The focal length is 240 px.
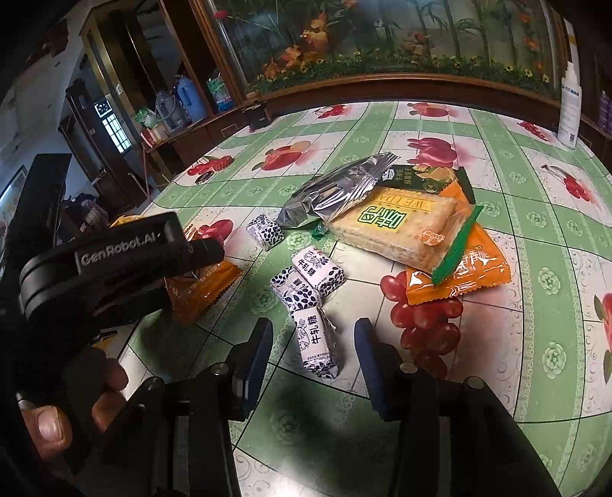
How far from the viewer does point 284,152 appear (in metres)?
0.322

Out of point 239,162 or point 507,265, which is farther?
point 239,162

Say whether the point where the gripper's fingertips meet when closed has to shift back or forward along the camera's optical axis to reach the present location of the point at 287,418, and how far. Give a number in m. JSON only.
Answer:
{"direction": "back", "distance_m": 0.023}

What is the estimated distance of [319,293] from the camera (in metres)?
0.142

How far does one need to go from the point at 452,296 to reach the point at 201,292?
6.75 inches

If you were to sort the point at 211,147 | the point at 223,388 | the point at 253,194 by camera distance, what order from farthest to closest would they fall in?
the point at 211,147, the point at 253,194, the point at 223,388

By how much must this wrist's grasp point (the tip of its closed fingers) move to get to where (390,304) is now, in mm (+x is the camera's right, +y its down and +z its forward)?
(45, -12, 4)

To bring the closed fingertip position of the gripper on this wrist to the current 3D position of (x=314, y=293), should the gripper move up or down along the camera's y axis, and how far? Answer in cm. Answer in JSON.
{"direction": "up", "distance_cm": 1.9}

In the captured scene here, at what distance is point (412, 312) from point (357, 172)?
0.095 meters

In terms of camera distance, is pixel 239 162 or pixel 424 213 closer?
pixel 424 213

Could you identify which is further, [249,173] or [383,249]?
[249,173]

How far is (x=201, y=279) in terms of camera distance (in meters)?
0.169

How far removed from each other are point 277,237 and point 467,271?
141 millimetres

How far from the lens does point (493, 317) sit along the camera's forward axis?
106 mm

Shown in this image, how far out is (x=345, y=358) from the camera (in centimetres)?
12.1

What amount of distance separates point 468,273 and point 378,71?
45.10 inches

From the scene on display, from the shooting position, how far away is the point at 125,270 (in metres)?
0.071

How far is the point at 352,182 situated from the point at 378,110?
1.079 ft

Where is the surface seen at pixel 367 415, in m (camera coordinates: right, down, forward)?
(0.028, 0.076, 0.098)

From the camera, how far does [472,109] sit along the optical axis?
0.295 meters

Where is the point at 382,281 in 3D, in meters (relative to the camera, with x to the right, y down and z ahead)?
(0.044, 0.011, 0.144)

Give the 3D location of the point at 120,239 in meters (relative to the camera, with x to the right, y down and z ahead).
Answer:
(-0.078, -0.010, 0.072)

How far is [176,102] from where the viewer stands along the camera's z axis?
1.124 meters

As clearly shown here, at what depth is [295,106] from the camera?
1027mm

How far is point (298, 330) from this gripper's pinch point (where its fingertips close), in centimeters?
1.5

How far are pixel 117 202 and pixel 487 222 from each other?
4.455 metres

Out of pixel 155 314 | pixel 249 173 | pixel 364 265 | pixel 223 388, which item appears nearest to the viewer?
pixel 223 388
